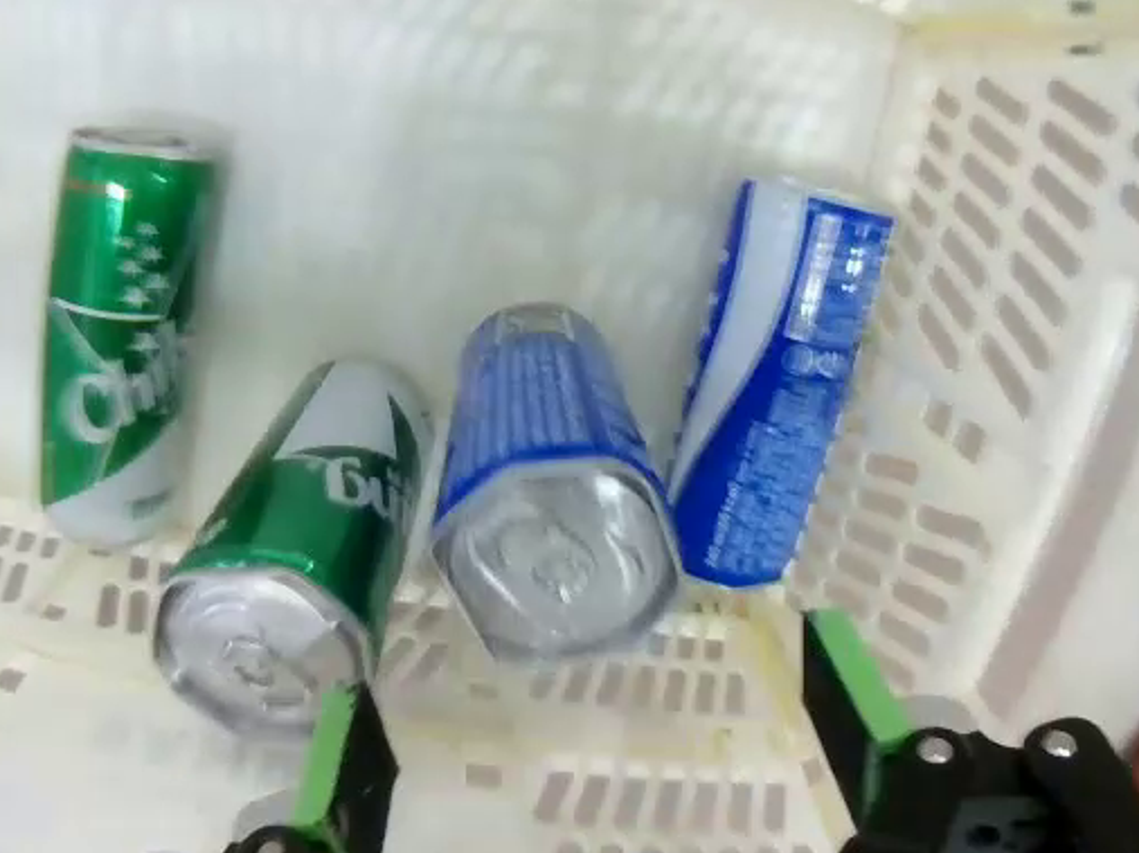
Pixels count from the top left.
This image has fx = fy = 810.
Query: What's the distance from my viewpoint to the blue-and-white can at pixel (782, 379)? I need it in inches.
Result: 9.5
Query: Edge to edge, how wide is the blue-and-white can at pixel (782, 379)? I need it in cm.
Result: 4.8
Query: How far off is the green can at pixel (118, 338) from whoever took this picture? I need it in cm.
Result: 22.0
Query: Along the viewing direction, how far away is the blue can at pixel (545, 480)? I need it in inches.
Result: 6.1
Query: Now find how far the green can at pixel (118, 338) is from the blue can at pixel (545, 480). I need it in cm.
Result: 15.4
